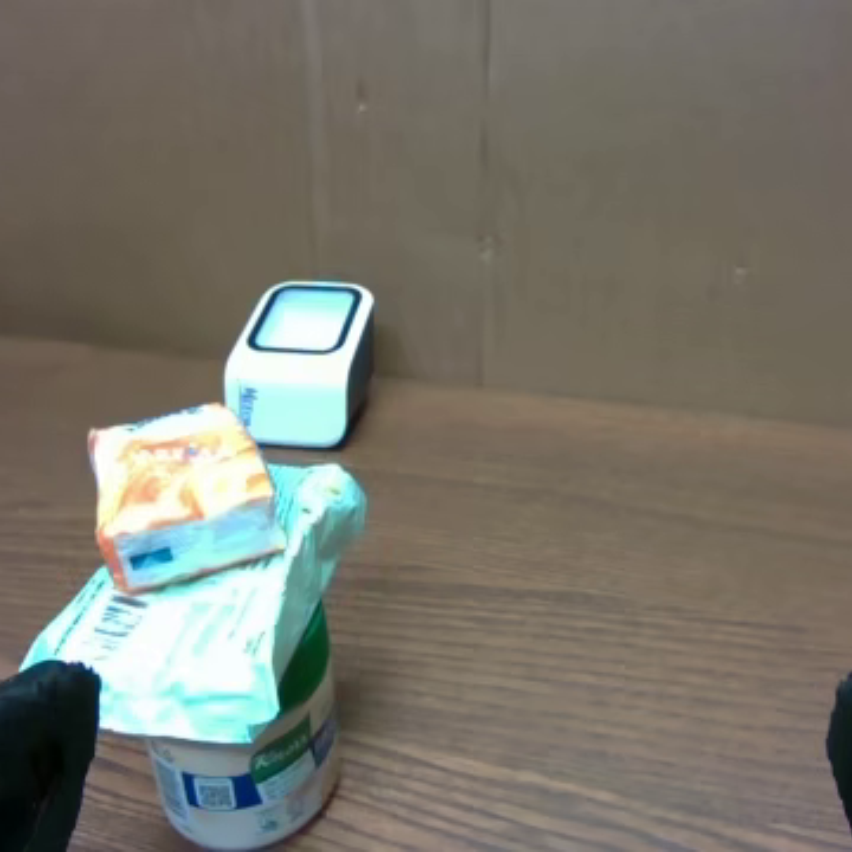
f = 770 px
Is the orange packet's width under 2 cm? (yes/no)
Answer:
no
